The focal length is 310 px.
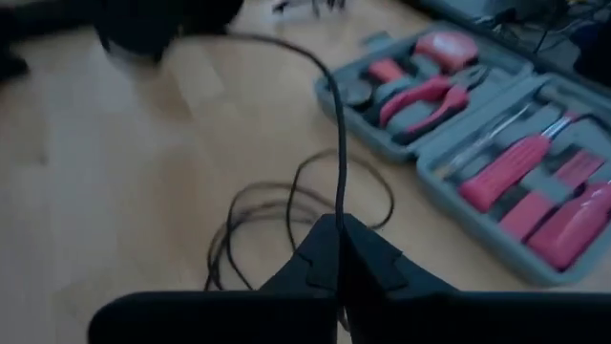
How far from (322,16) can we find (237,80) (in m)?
0.18

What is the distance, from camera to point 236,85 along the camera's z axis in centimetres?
33.6

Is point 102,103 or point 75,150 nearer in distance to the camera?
point 75,150

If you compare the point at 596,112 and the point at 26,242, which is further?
the point at 596,112

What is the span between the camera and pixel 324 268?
2.59 inches

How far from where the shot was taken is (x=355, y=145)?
0.924ft

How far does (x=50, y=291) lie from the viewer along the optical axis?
0.665 feet

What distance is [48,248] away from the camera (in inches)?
8.70

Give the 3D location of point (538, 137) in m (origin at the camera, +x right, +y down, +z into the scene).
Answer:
(0.197, -0.031, 0.261)

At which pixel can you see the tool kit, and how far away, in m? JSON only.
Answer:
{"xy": [496, 143], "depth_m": 0.260}

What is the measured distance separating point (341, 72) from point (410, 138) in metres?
0.11

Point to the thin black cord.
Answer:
[342, 144]

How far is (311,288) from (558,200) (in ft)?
0.81

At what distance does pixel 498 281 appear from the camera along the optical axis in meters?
0.21

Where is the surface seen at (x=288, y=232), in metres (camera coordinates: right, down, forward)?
(-0.014, 0.044, 0.229)

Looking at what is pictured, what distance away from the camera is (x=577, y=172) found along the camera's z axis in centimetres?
23.9

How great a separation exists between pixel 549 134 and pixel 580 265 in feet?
0.41

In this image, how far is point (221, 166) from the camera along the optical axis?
0.27 meters

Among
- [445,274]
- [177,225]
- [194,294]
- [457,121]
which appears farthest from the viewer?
[457,121]
